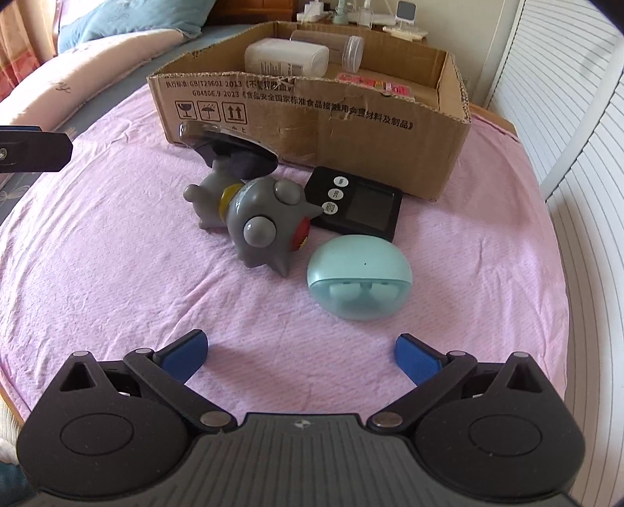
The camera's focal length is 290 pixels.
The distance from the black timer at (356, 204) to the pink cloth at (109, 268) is 179 mm.
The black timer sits 193 mm from the camera.
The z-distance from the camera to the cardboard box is 170 mm.
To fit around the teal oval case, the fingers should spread 59 mm.
